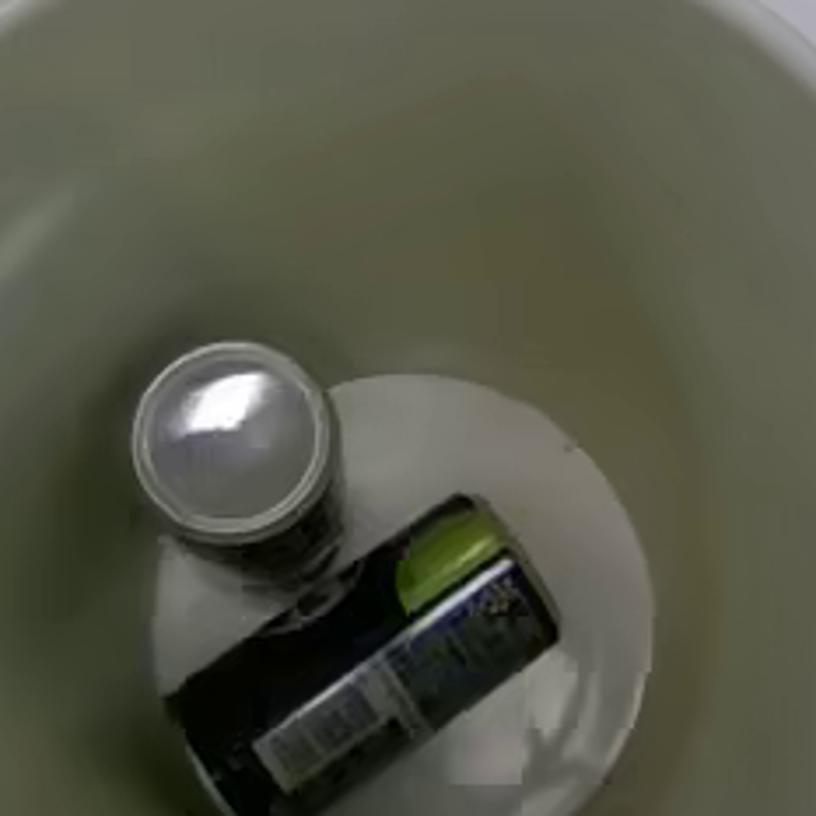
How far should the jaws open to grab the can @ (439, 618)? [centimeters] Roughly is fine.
5 centimeters
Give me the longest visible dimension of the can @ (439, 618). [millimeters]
104 millimeters
